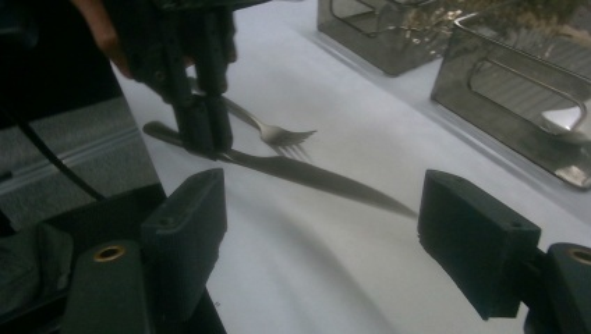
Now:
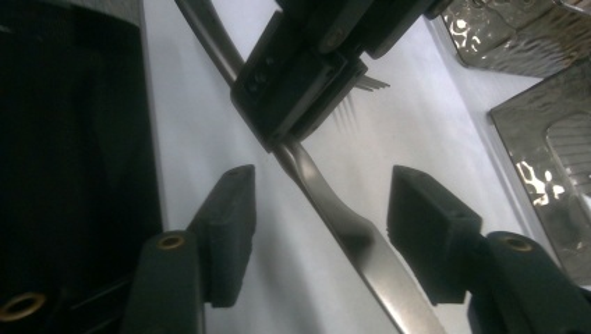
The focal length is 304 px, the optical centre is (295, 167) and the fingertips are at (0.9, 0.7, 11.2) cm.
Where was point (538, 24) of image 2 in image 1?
[421, 17]
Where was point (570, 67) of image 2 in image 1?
[452, 36]
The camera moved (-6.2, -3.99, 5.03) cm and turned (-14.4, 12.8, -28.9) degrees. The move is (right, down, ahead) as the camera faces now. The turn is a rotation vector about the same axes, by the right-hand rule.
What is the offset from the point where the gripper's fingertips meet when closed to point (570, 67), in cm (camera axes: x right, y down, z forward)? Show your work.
In image 1: (452, 36)
Lens distortion: small
Corrected for the turn = (452, 36) rotated by (14.4, -12.8, 28.9) degrees = (448, 39)
Disparity in x = 448 - 570 = -122 px
Pixels from centre = 448 - 295 = 153 px
Depth = (focal length * move right - pixels from centre * move ahead) / disparity = (304 * (-6.2) - 153 * 5.03) / (-122) = (-1884.8 - 769.59) / (-122) = -2654.39 / (-122) = 21.8 cm
Right of the camera: about 20.0 cm
Down from the camera: about -7.2 cm
From the fingertips = (right, down, depth) - fingertips = (20.0, -7.2, 21.8) - (0.9, 0.7, 11.2) = (19.1, -7.9, 10.6) cm
Would closing now pinch that exact spot? no
